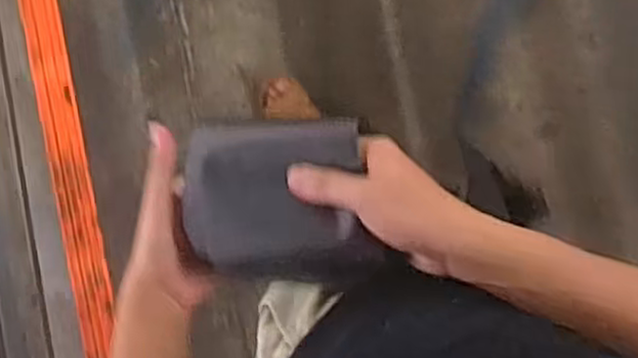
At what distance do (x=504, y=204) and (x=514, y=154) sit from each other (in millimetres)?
647

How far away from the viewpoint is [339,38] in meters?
1.51

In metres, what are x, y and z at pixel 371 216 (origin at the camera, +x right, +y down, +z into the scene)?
(0.034, 0.025, 0.515)

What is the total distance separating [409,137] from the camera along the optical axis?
1499mm

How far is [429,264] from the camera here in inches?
20.51

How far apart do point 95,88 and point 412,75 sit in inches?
24.99

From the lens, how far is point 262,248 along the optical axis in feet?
1.81

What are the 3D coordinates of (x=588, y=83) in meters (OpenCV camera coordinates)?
(0.486, -0.175, 1.428)

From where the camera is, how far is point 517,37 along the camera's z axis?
1.46m

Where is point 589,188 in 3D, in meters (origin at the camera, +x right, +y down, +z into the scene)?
(0.491, 0.016, 1.450)

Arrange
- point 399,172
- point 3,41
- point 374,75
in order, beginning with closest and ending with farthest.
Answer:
1. point 399,172
2. point 3,41
3. point 374,75

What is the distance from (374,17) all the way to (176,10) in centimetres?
40.1

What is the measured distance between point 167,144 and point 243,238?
9.9 cm

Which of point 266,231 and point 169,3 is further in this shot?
point 169,3

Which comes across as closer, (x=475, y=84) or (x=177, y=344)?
(x=177, y=344)

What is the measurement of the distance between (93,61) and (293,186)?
1.10 metres

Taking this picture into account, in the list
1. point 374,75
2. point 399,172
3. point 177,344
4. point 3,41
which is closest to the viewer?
point 399,172

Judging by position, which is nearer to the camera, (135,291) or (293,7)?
(135,291)

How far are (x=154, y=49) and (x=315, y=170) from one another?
1.07 m

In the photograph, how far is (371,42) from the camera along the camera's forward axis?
150.1cm

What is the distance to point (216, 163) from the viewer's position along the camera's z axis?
1.843ft

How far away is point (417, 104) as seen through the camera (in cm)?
149.5

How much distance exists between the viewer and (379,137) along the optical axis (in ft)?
1.77
